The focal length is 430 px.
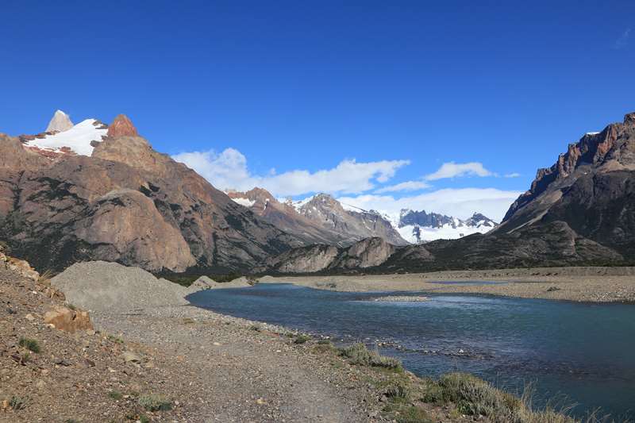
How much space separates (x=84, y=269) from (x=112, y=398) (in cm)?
5426

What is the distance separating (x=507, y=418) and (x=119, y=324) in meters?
35.3

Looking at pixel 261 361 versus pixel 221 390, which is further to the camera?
pixel 261 361

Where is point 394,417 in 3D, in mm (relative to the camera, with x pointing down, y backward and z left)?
(7680, -16047, -2862)

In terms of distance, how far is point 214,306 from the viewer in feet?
254

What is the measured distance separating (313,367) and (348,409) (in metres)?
7.60

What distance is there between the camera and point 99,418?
542 inches

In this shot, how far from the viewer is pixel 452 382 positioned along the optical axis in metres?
19.7

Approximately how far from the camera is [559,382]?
24250 millimetres

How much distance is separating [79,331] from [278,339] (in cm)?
1702

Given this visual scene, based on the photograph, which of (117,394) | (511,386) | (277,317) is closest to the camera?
(117,394)

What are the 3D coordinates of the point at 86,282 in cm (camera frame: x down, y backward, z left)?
(1000, -6016, 3240)

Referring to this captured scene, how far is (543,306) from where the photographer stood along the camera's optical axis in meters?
65.8

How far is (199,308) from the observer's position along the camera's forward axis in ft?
226

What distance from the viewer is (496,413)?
15.7m

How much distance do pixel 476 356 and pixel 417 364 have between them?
534 centimetres

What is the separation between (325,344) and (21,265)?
2025cm

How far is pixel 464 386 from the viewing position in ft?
61.5

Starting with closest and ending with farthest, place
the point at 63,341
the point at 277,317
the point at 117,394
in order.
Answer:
1. the point at 117,394
2. the point at 63,341
3. the point at 277,317

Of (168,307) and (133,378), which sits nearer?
(133,378)

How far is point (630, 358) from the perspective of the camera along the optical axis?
3030 centimetres

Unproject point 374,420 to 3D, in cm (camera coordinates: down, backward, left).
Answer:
(770, -1584, -209)

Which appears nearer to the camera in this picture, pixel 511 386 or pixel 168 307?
pixel 511 386
